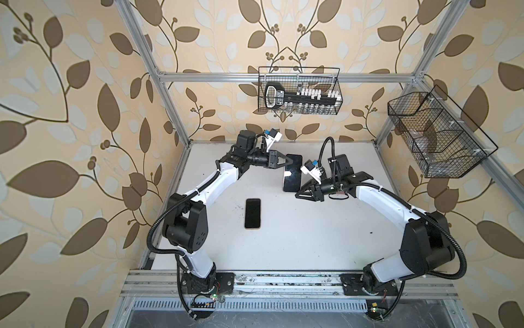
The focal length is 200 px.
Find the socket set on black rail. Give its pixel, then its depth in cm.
(315, 101), 85.2 cm
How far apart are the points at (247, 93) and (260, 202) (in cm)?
54.5
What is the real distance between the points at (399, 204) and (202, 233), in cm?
49.8
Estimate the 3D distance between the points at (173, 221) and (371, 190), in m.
0.528
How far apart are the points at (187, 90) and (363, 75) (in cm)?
84.8
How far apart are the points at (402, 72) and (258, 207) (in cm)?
91.2
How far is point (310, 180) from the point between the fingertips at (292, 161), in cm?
10.1
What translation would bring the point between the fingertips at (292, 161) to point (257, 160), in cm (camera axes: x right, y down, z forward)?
-12.9, -0.7, -4.6
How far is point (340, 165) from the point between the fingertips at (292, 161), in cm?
17.1
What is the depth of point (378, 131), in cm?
119.5
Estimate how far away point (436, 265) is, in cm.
44.0
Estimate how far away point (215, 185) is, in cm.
54.0
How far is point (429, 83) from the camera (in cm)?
86.8
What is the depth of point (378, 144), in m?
1.241
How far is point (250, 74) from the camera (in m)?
0.935
